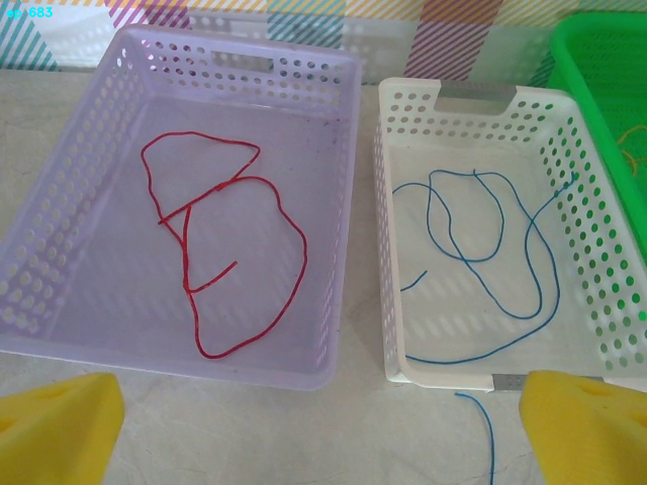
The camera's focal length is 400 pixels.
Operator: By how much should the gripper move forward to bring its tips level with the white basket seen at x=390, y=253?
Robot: approximately 204 millimeters
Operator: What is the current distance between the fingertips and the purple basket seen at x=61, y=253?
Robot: approximately 342 millimeters
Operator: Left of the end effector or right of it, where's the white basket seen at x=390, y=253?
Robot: right
